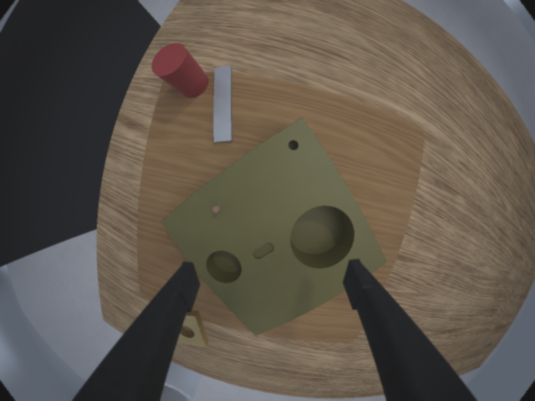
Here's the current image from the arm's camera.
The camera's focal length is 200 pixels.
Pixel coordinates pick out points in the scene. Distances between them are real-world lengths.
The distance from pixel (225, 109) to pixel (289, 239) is 12.7 cm.
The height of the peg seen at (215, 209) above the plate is 1.0 cm.
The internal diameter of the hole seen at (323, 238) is 5.3 cm.
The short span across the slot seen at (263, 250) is 0.8 cm.
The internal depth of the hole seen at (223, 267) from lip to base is 2.0 cm.
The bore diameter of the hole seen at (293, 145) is 0.8 cm.
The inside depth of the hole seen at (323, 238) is 3.1 cm.
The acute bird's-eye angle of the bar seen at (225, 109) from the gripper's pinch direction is 89°.
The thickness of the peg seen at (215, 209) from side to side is 0.5 cm.
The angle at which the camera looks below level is 82°.
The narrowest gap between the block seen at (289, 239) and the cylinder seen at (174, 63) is 8.4 cm.
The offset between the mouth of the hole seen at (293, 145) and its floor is 1.1 cm.
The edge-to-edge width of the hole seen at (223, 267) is 3.1 cm.
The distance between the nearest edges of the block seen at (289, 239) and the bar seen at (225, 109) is 2.3 cm.
